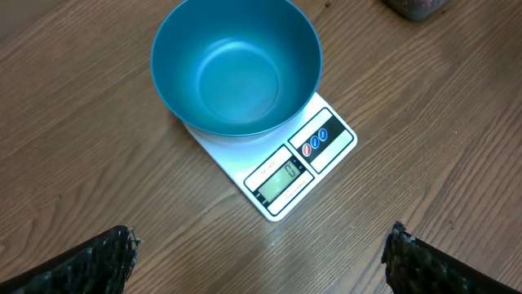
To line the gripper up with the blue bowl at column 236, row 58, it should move 31 mm to the left and 27 mm up.
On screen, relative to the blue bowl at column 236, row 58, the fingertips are lower.
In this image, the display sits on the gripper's right.
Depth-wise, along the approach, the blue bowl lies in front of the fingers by 267 mm.
